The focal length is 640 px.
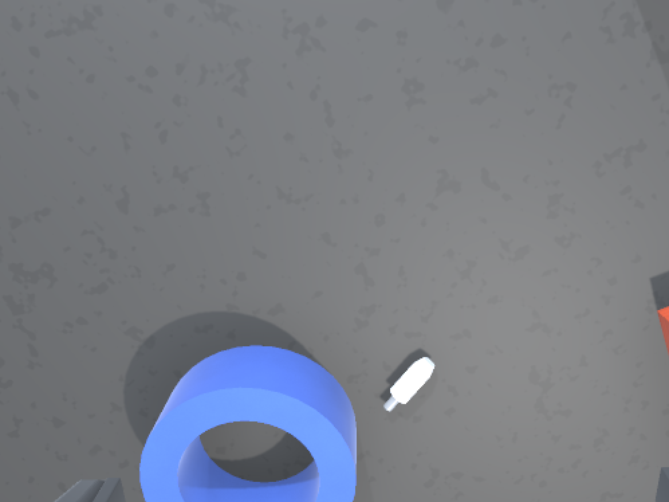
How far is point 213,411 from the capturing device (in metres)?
0.328

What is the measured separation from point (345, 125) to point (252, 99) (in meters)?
0.047

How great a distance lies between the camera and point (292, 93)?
326 mm

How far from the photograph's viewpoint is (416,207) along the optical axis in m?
0.341

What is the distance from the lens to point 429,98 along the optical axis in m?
0.324

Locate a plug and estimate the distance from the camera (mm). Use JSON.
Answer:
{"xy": [409, 383], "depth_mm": 359}

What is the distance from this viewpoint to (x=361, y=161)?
33.5 cm

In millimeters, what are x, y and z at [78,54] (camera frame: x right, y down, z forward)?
(-122, -94, 325)

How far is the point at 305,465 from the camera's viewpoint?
1.288 feet

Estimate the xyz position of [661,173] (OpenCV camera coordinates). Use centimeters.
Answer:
(17.4, -4.1, 33.0)

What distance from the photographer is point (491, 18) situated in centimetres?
31.1

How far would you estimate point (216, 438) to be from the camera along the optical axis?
389 mm

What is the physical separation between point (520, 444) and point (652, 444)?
0.084m
